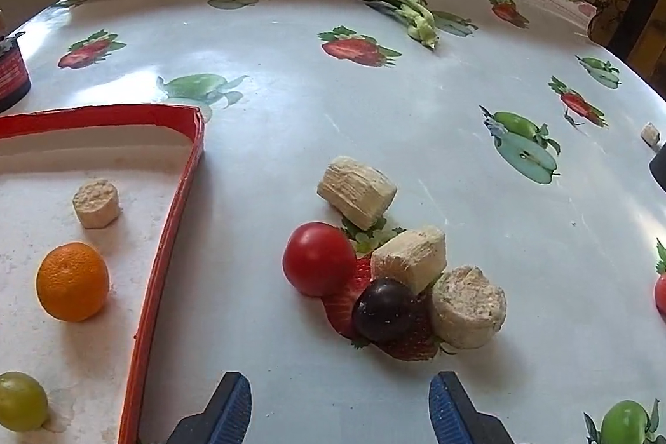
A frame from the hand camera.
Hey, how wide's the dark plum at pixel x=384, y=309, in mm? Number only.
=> 29
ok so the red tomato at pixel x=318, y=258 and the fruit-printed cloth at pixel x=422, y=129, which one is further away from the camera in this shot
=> fruit-printed cloth
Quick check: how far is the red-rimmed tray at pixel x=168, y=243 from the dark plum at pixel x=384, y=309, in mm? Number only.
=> 95
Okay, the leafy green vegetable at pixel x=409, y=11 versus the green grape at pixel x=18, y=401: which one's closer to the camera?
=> green grape
